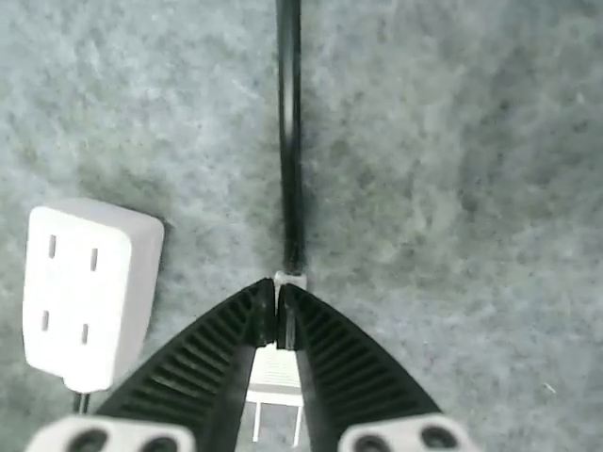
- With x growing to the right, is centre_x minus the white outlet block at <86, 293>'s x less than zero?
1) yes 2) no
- 2)
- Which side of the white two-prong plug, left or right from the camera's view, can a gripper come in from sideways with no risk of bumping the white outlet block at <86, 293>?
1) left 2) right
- 2)
